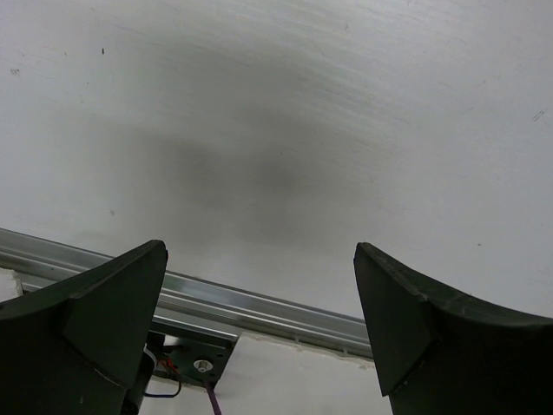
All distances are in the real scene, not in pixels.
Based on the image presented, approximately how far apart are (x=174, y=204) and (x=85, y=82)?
9.4 centimetres

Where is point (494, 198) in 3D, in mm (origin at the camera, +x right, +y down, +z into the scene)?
(145, -6, 228)

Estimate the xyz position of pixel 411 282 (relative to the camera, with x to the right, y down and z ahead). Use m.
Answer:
(0.038, 0.021, 0.097)

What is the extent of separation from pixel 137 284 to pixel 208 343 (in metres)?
0.24

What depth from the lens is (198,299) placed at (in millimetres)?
306

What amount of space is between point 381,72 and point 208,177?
0.404 ft

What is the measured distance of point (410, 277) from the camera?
101mm

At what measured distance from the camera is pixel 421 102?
194 millimetres

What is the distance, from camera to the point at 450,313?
0.236ft

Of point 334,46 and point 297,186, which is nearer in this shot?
point 334,46

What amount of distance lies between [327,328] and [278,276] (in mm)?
85

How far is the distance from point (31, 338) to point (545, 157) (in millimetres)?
264

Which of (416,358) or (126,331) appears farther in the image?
(126,331)

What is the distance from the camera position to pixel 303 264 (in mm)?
270

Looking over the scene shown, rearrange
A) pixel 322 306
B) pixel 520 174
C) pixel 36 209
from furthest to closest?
pixel 322 306 → pixel 36 209 → pixel 520 174

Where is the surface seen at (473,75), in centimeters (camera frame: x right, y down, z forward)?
(10.6, -7.1, 18.5)

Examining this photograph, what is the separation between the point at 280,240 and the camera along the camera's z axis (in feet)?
0.84

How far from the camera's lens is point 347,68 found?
0.19 m

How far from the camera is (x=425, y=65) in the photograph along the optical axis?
0.18 m

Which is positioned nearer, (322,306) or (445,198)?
(445,198)

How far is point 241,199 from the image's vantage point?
237 millimetres

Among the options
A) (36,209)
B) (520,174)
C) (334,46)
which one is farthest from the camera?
(36,209)

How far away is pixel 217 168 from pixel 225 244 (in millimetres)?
65
